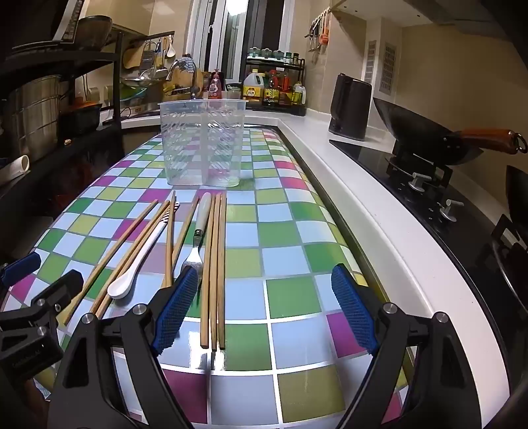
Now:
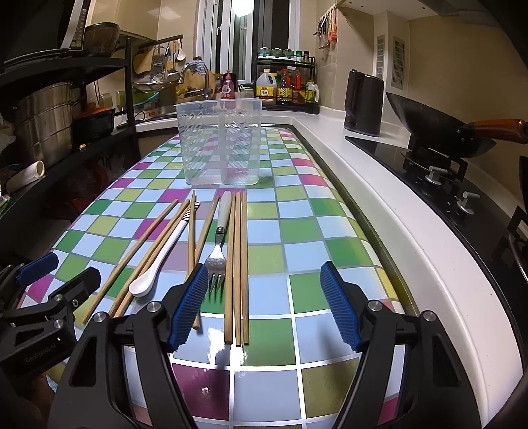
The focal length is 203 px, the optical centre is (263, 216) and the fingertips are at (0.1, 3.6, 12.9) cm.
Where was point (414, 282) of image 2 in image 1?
[393, 289]
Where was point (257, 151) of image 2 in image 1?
[239, 152]
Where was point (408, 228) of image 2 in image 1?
[388, 236]
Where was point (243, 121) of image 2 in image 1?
[225, 121]
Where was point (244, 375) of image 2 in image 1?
[220, 379]
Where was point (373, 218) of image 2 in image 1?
[353, 224]
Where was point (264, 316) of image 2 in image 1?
[240, 320]
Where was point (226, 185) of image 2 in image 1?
[206, 187]
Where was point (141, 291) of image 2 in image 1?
[119, 293]
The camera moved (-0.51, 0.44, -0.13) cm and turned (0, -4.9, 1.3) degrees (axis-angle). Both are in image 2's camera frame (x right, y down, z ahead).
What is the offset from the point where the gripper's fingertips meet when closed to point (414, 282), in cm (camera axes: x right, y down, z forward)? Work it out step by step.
Same point in image 1: (393, 289)
Lens distortion: too large to triangulate
Depth ≈ 15.0 cm
Right of the camera ≈ 14.9 cm
Down from the camera ≈ 6.6 cm
Offset = (right, down, depth) - fingertips = (14.9, 6.6, 15.0) - (0.1, 3.6, 12.9) = (14.8, 3.0, 2.1) cm
Is that point where the fingertips would close? no
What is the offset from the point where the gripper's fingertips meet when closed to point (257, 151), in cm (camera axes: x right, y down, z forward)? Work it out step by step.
Same point in image 1: (239, 152)
Lens distortion: small
With the camera's turn undone = (239, 152) rotated by (0, 4.9, -1.3) degrees = (255, 153)
Shift in x = 255 - 257 = -2 px, too small to triangulate
Depth ≈ 34.4 cm
Right of the camera ≈ -1.0 cm
Down from the camera ≈ -11.3 cm
Offset = (right, down, depth) - fingertips = (-1.0, -11.3, 34.4) - (0.1, 3.6, 12.9) = (-1.1, -14.9, 21.5) cm
Is that point where the fingertips would close? no
